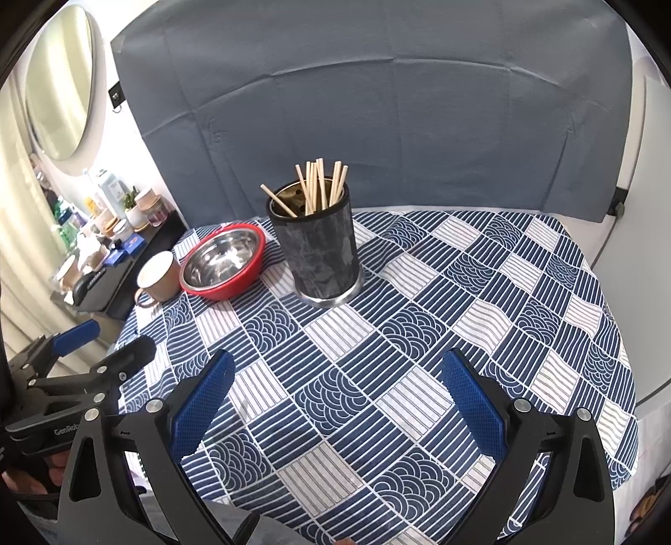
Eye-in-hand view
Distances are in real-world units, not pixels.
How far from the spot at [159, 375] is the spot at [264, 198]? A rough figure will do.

43 cm

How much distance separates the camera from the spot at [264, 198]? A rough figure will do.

55 cm

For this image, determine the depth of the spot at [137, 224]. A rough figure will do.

57 cm

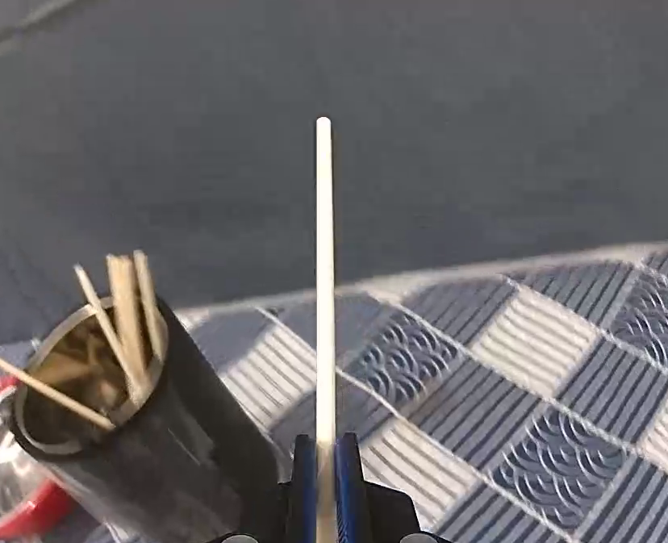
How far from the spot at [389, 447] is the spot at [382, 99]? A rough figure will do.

23 cm

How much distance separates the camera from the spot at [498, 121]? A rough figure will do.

32 cm

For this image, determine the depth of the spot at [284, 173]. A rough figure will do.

37 cm

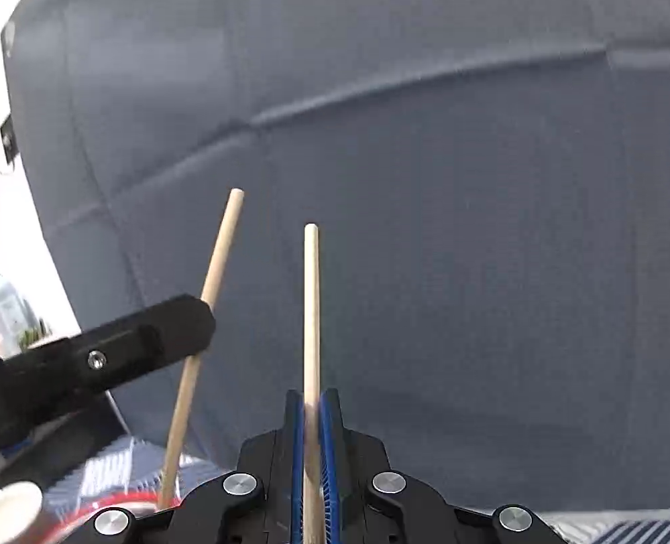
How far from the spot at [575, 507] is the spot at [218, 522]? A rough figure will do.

30 cm

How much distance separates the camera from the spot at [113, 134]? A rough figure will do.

30 cm

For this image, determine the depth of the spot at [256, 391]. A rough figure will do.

34 cm

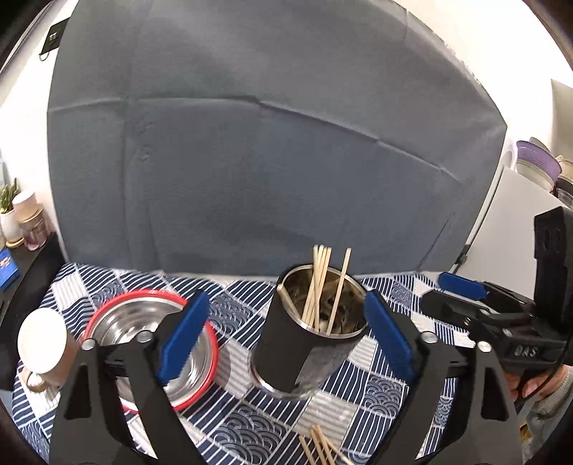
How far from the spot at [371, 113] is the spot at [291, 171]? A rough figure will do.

17 cm

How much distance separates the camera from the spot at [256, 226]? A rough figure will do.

37 cm

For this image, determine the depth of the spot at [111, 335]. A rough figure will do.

20 cm

